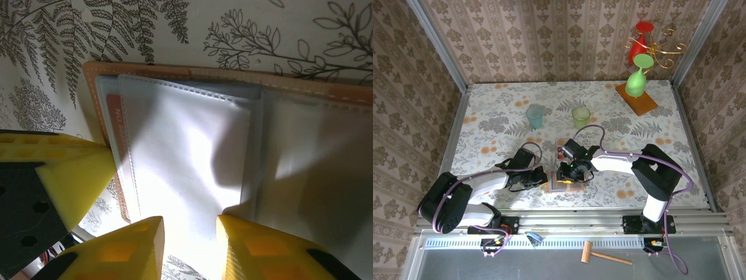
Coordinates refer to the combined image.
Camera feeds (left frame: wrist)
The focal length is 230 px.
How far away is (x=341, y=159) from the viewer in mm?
67

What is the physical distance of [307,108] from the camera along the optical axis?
0.066 meters

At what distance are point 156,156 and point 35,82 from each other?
105mm

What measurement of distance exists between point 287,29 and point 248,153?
38 mm

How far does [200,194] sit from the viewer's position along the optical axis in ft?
0.314

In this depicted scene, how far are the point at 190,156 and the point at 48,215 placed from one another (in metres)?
0.070

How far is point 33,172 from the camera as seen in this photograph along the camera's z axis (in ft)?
0.301

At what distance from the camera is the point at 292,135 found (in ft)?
0.234

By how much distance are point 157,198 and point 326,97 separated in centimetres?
8.6

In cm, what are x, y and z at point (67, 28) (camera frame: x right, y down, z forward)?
(-5.8, -5.3, 10.7)

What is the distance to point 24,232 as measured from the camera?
0.320 feet

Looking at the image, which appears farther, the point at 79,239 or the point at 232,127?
the point at 79,239

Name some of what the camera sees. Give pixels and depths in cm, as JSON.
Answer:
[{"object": "credit cards", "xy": [113, 125], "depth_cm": 10.6}]

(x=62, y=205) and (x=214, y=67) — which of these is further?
(x=62, y=205)

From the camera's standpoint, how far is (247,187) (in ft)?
0.273

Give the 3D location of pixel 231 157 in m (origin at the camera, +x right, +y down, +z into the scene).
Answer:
(0.015, 0.006, 0.078)

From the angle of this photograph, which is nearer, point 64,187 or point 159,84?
point 159,84

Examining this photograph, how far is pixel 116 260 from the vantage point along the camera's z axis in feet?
0.205
